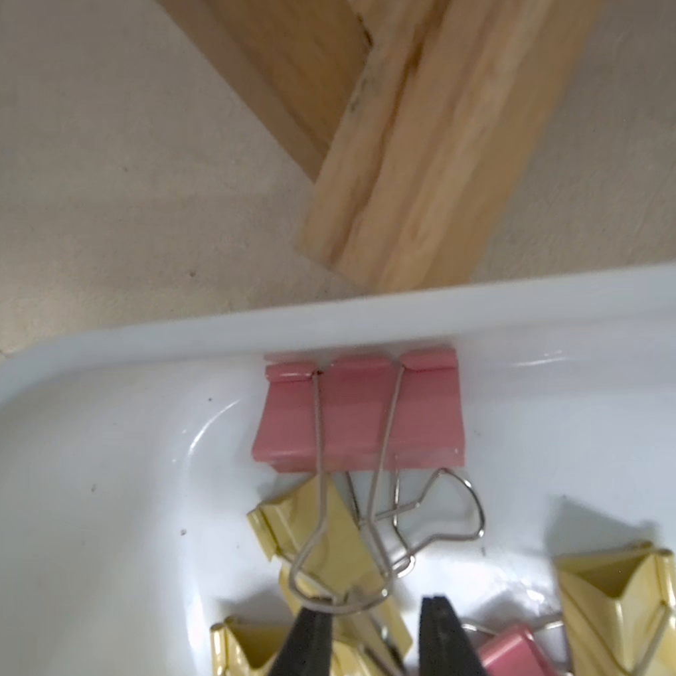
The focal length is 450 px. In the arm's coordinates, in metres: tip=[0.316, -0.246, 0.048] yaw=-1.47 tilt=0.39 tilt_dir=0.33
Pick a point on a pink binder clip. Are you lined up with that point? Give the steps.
Pink binder clip: at (357, 384)
Where the gripper would land: (389, 550)
Offset right in the image: about -0.006 m
Offset up in the image: about 0.045 m
Image right, in the arm's axes = (cos(yaw), sin(yaw)) = (cos(-1.47), sin(-1.47)) = (0.101, -0.995)
Image up, in the arm's axes = (-sin(yaw), cos(yaw)) = (0.995, 0.101)
Move = offset right * image right + offset up * image up = -0.006 * (0.101, -0.995) + 0.045 * (0.995, 0.101) = (0.044, 0.011) m
Target = tip + move = (0.316, -0.246) + (0.044, 0.011) = (0.360, -0.235) m
Length of the move = sqrt(0.044^2 + 0.011^2) = 0.045 m
Lined up (within 0.02 m)? 0.045 >= 0.02, so no
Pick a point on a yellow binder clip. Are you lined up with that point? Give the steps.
Yellow binder clip: at (619, 588)
Where the gripper would land: (389, 550)
Offset right in the image: about 0.056 m
Offset up in the image: about -0.002 m
Image right, in the arm's axes = (cos(yaw), sin(yaw)) = (cos(-1.47), sin(-1.47)) = (0.101, -0.995)
Image up, in the arm's axes = (-sin(yaw), cos(yaw)) = (0.995, 0.101)
Move = offset right * image right + offset up * image up = 0.056 * (0.101, -0.995) + (-0.002) * (0.995, 0.101) = (0.004, -0.056) m
Target = tip + move = (0.316, -0.246) + (0.004, -0.056) = (0.320, -0.302) m
Length of the move = sqrt(0.004^2 + (-0.056)^2) = 0.056 m
Lined up (within 0.02 m)? 0.056 >= 0.02, so no
